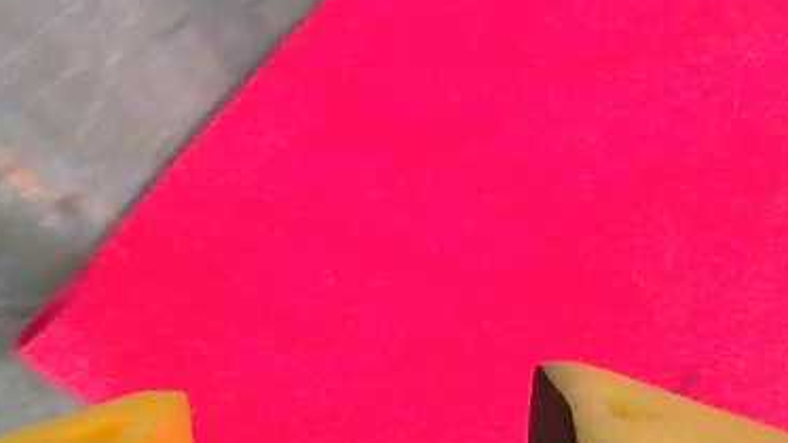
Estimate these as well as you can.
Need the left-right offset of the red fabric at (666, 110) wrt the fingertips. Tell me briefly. Roughly 10.8 centimeters right for the red fabric at (666, 110).
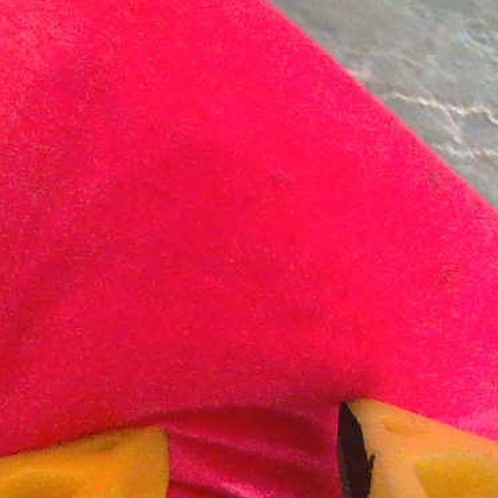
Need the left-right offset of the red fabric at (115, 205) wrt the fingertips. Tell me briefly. Roughly 2.0 centimeters left for the red fabric at (115, 205).
